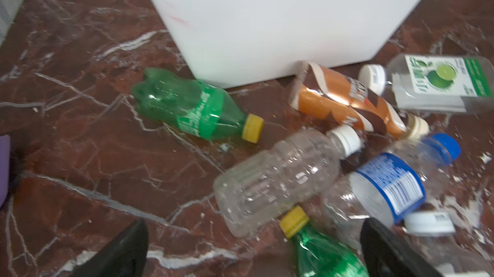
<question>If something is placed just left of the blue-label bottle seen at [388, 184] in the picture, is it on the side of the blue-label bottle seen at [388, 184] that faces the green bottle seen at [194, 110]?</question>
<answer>yes</answer>
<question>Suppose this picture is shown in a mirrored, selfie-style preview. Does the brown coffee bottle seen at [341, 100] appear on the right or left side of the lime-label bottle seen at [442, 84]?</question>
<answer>right</answer>
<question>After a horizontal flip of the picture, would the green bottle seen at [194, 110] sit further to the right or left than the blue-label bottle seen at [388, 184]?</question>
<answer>right</answer>
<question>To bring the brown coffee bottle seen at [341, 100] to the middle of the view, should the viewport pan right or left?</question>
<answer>right</answer>
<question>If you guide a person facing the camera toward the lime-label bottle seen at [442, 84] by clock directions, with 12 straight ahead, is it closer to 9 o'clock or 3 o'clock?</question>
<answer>9 o'clock</answer>
